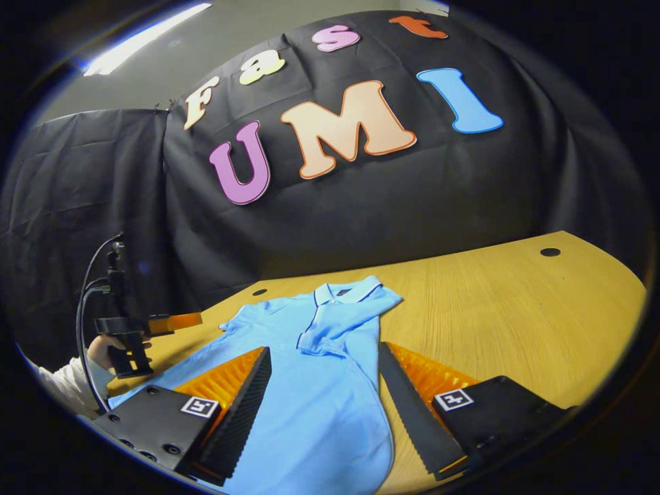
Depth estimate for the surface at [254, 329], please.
41.1 cm.
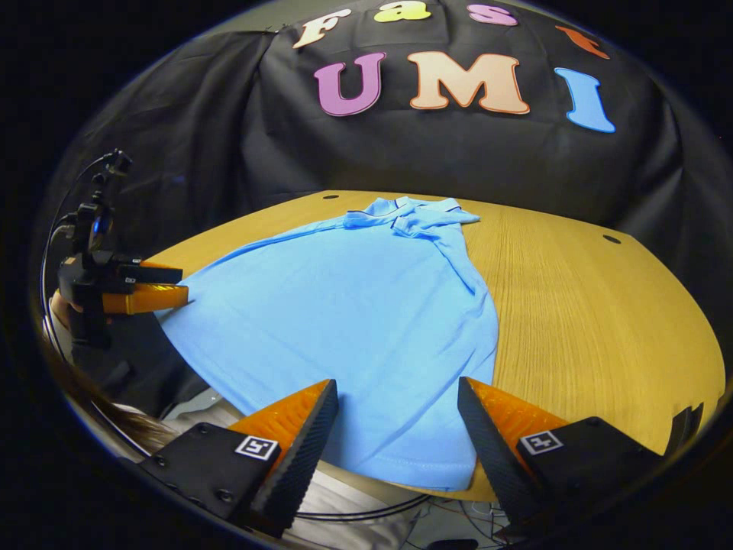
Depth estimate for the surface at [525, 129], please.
47.3 cm.
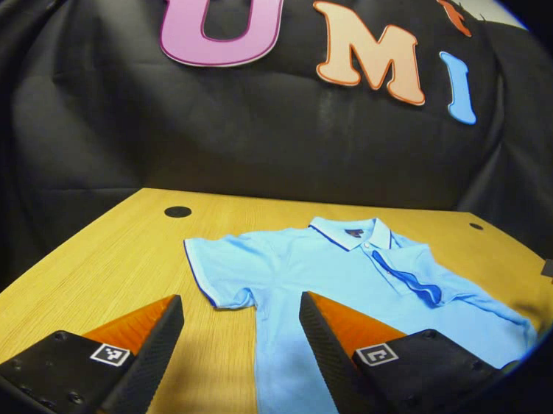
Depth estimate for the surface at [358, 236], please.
41.1 cm.
